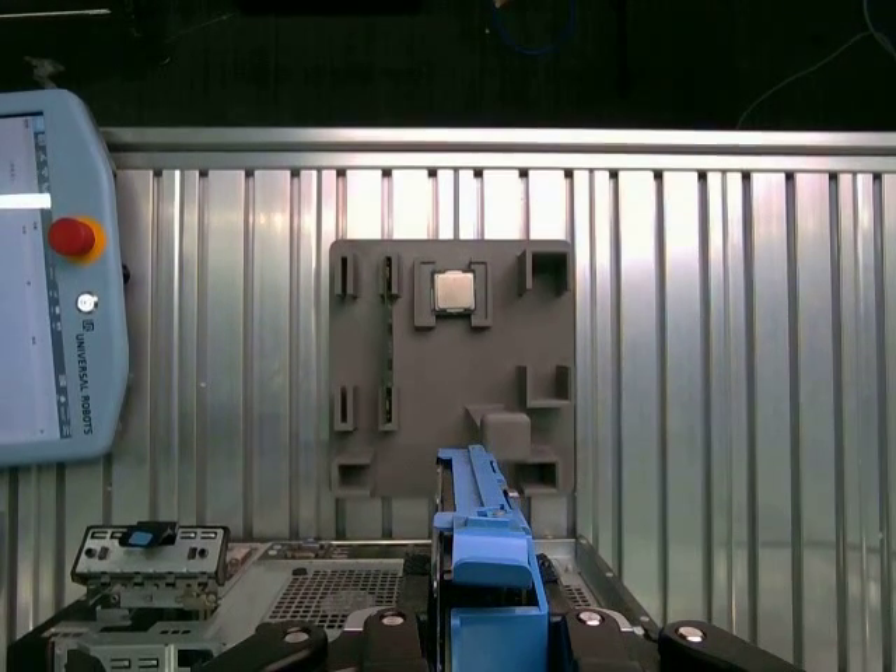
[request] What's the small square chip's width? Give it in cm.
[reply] Approx. 3.2 cm.
